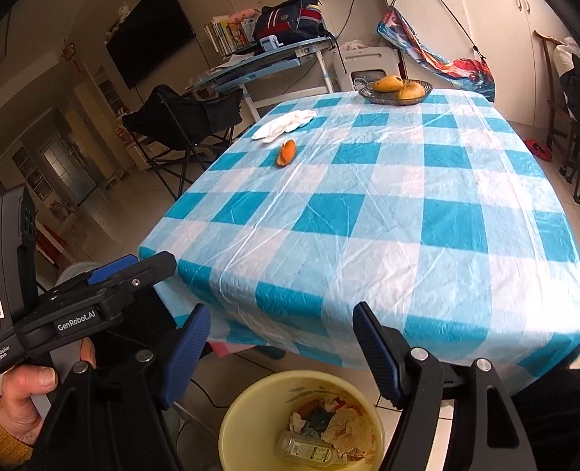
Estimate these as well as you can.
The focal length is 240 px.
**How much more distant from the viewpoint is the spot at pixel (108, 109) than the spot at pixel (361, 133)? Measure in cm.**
201.7

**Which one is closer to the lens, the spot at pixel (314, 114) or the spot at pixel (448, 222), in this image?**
spot at pixel (448, 222)

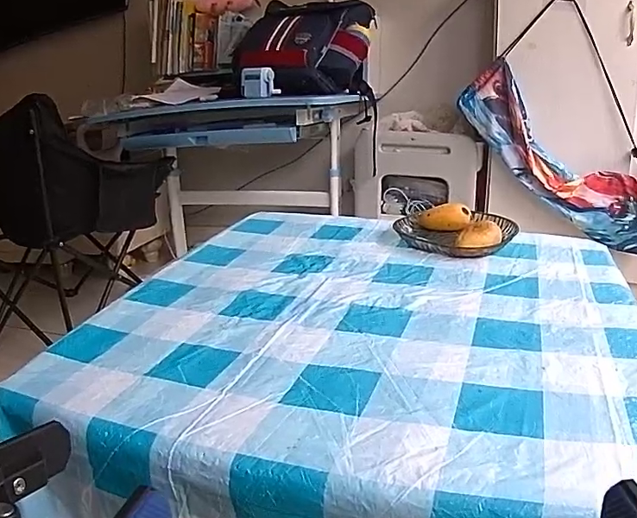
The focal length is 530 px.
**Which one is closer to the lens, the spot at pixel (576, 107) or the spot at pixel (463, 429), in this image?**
spot at pixel (463, 429)

